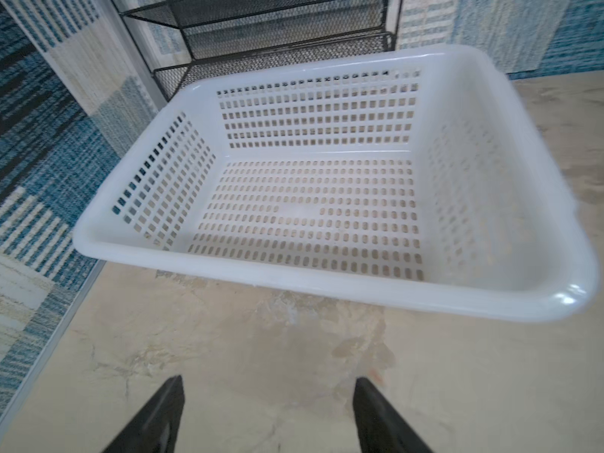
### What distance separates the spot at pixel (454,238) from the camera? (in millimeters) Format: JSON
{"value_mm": 229}

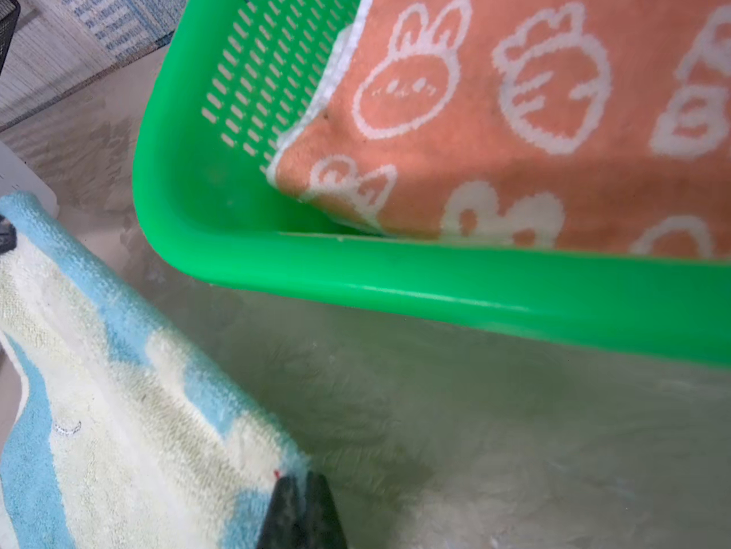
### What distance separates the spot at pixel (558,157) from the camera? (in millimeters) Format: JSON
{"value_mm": 151}

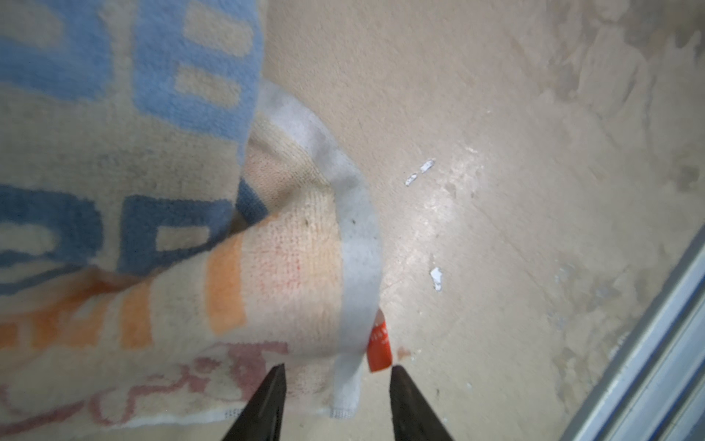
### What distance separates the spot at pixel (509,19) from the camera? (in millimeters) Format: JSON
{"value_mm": 113}

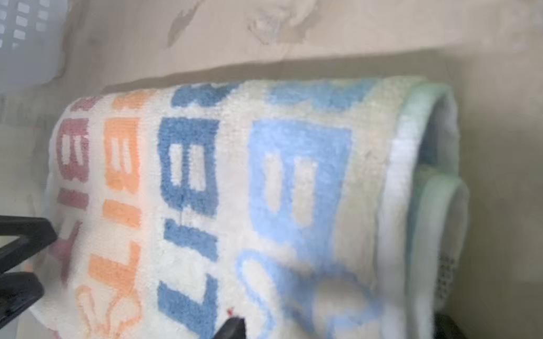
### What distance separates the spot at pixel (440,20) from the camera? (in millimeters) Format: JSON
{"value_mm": 96}

